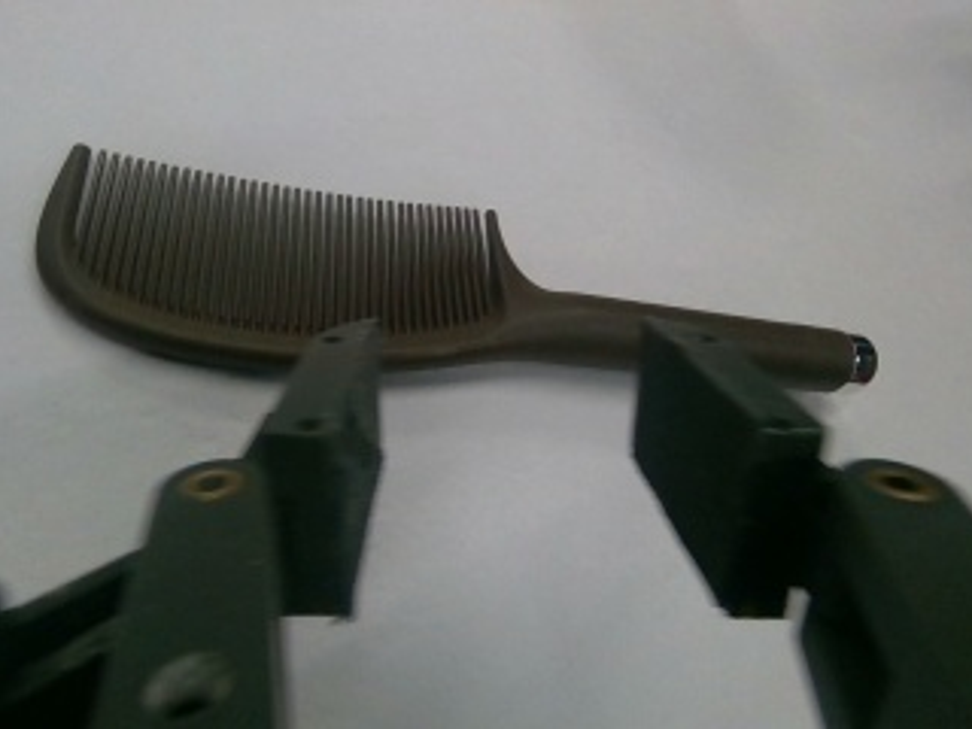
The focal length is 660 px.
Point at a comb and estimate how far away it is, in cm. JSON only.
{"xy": [287, 265], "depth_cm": 15.9}
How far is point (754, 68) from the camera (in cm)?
28.4
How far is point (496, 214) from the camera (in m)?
0.19
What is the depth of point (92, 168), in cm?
15.3
